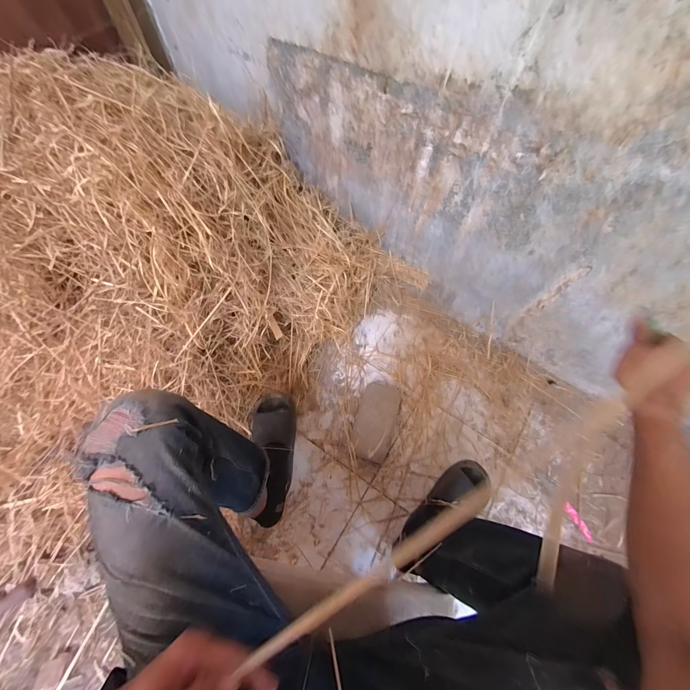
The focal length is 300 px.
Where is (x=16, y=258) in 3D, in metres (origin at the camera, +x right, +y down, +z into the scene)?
(-0.634, -0.168, 0.571)

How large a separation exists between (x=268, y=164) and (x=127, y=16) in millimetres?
484

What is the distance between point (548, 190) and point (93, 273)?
0.938 m

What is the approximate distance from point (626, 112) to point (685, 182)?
148mm

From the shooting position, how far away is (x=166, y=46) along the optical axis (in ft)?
2.670

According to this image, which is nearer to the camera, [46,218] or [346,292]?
[46,218]

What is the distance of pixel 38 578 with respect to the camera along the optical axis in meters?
0.692

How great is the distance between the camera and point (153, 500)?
1.146 feet

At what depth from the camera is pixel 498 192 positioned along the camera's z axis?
0.635m

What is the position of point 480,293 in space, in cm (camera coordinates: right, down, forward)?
(40.5, -15.4, 88.3)

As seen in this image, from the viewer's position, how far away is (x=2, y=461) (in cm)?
72.1

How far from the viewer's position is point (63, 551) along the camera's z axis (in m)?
0.719

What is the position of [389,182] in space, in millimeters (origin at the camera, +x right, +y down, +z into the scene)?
(114, -416, 757)

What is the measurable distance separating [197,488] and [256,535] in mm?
464

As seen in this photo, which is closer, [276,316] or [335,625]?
[335,625]

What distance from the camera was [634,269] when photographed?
59.6 centimetres

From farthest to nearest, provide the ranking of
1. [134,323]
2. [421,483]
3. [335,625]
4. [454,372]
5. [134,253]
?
[454,372] → [421,483] → [134,323] → [134,253] → [335,625]

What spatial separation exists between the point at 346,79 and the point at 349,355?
68.4cm

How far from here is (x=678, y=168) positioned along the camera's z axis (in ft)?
1.504

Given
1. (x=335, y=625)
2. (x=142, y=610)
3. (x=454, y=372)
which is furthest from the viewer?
(x=454, y=372)

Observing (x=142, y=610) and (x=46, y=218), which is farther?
(x=46, y=218)

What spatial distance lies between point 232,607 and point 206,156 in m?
0.781

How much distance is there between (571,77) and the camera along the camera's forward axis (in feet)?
1.478
